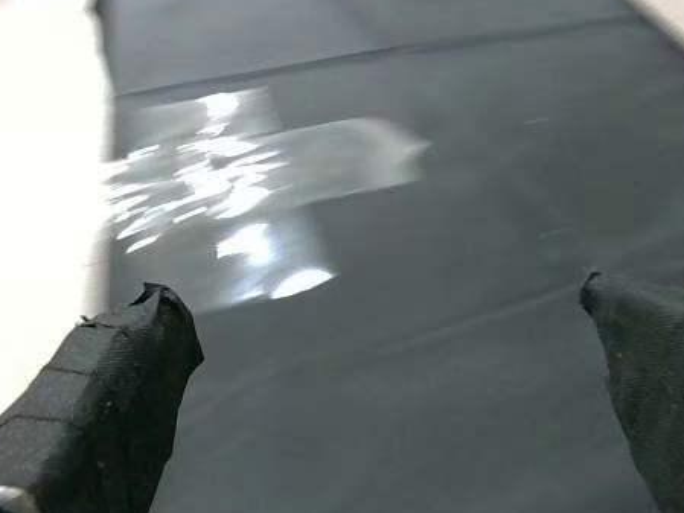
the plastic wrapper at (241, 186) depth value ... 0.263 m
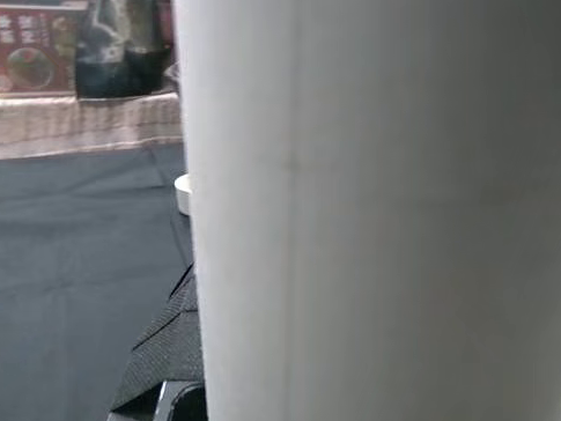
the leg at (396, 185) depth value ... 0.043 m
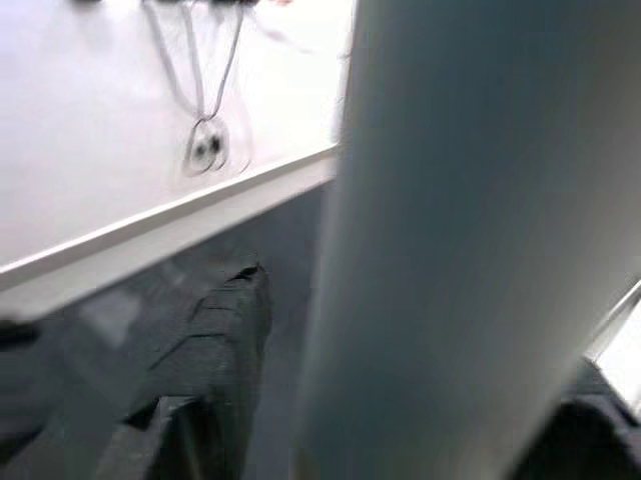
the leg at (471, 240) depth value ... 0.043 m
